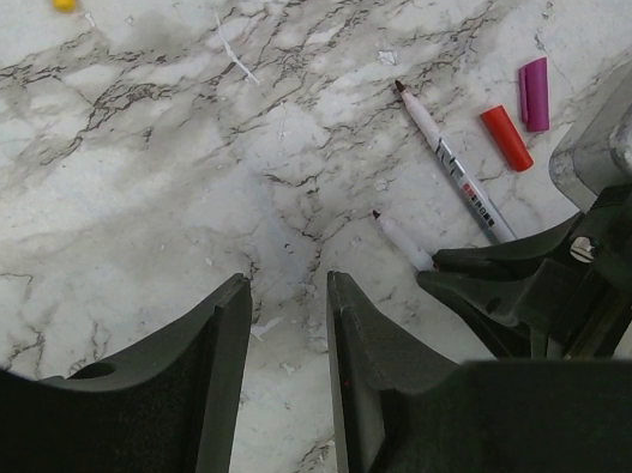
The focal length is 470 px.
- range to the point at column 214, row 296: 12.3 cm
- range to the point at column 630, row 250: 11.2 cm
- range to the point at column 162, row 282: 22.6 cm
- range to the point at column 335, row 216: 24.8 cm
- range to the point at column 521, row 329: 17.7 cm
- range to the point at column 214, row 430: 9.4 cm
